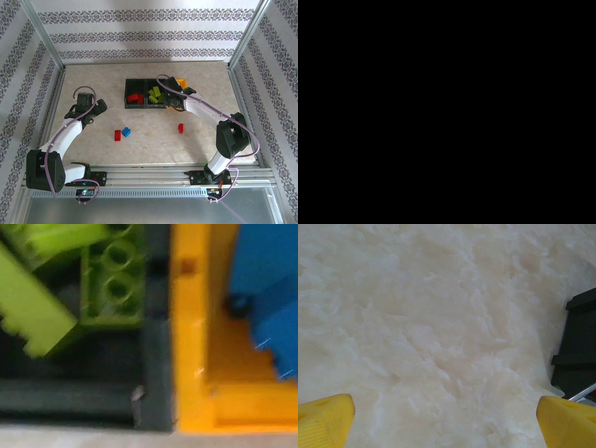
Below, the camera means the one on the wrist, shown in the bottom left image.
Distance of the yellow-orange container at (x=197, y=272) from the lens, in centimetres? about 13.7 centimetres
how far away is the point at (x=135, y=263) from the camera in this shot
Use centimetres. about 19.8 centimetres
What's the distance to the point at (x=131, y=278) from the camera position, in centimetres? about 19.7 centimetres
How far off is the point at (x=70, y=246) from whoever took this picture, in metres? about 0.196 metres
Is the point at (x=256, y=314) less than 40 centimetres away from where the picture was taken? yes
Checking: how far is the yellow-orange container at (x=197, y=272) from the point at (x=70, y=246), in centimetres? about 8.0 centimetres
